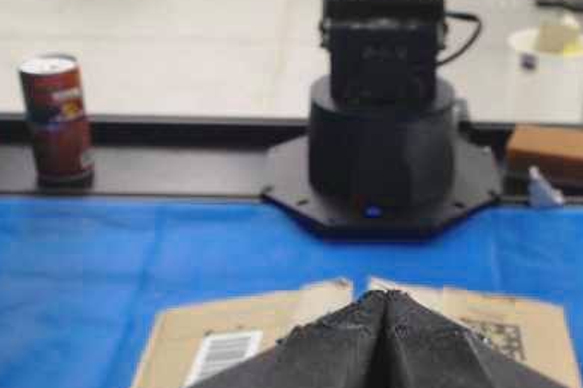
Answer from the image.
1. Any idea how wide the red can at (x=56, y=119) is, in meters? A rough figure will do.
roughly 0.05 meters
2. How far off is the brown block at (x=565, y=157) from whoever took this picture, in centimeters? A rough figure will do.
Roughly 86 centimeters.
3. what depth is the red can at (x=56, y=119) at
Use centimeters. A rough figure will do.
Around 84 centimeters.
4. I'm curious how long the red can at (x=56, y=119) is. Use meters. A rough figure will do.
0.12 meters or so.
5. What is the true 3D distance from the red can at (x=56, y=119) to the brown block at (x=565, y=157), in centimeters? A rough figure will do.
Roughly 46 centimeters in a straight line.
